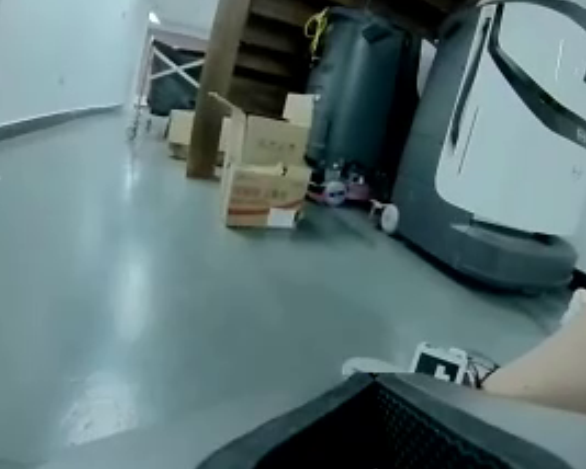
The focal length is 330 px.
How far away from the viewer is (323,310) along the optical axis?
79.4 centimetres

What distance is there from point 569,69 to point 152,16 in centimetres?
591.3

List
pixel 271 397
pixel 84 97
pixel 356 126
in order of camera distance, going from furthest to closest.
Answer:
pixel 84 97, pixel 356 126, pixel 271 397

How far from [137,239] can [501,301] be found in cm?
116.0

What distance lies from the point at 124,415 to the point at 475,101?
1.25 m

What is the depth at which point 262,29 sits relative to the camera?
80.60 inches

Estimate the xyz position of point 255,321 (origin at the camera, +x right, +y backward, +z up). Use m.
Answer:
(-0.082, -0.714, -0.185)

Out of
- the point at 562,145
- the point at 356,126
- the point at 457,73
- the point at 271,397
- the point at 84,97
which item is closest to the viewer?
the point at 271,397

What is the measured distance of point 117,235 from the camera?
0.96m

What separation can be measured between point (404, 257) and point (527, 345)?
566mm

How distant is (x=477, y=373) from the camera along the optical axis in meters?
0.35

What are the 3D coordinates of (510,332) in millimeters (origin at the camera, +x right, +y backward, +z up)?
(593, -781, -287)

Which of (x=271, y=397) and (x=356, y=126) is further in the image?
(x=356, y=126)

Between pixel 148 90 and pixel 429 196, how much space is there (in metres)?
2.39

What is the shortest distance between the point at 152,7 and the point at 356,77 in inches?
189.11

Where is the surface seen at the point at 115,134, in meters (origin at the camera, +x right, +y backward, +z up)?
(-1.485, -2.604, 0.792)

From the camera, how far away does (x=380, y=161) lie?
5.746 feet

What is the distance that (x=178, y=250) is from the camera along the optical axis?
0.96 m

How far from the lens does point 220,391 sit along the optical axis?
1.691ft

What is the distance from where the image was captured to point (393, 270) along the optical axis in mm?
1074

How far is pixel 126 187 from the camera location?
1.40 m

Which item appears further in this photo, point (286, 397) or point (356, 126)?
point (356, 126)

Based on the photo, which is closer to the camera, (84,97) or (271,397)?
(271,397)
